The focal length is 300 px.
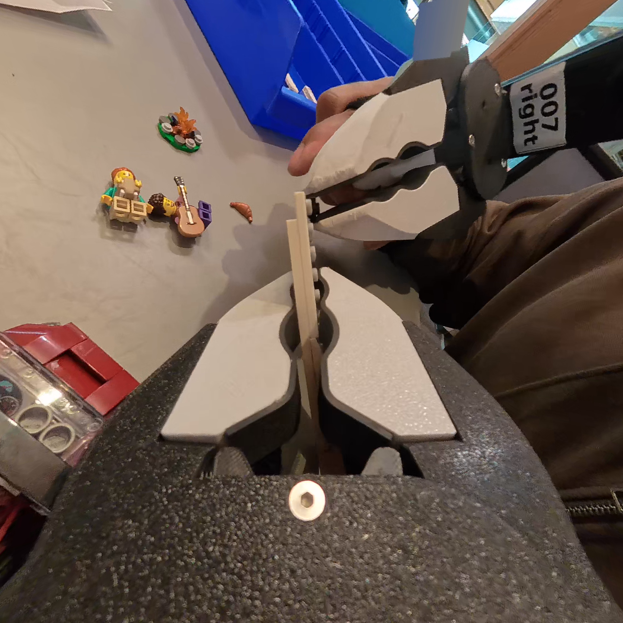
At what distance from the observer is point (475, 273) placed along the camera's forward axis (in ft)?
1.138

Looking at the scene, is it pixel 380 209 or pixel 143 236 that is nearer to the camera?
pixel 380 209

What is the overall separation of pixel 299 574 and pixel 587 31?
20.180ft

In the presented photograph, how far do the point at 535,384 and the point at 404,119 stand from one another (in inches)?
8.57

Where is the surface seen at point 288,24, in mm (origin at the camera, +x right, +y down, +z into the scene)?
(-19, -244, 242)

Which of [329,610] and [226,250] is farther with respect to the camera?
[226,250]

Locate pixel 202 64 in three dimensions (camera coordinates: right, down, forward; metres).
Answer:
(-0.114, -0.258, 0.299)

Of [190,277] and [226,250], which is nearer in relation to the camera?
[190,277]

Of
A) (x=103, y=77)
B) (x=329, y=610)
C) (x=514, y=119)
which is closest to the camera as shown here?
(x=329, y=610)

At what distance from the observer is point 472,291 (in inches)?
14.09

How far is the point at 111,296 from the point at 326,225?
0.114 meters

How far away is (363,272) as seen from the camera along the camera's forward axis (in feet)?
1.075

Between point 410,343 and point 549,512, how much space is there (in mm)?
44

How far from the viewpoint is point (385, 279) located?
0.354 meters

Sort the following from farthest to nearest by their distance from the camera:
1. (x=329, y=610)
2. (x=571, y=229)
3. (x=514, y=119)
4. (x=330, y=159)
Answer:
(x=571, y=229) → (x=514, y=119) → (x=330, y=159) → (x=329, y=610)

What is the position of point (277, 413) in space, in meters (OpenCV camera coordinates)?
(-0.008, 0.023, 0.070)

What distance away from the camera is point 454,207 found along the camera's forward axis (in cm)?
16.0

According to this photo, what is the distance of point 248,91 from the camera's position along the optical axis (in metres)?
0.298

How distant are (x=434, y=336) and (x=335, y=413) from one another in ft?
1.126

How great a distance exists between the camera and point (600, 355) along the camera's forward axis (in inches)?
8.39

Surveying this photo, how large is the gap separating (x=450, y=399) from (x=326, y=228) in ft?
0.255

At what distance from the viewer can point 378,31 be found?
672 millimetres

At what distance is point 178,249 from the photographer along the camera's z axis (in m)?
0.187
